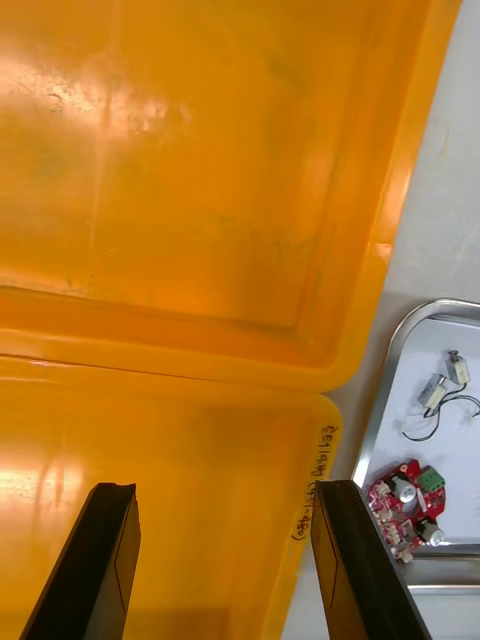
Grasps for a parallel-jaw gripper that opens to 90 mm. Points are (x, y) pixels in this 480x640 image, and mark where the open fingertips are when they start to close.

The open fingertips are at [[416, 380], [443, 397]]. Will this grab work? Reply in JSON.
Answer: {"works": true}

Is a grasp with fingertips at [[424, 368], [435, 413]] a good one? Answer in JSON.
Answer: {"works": true}

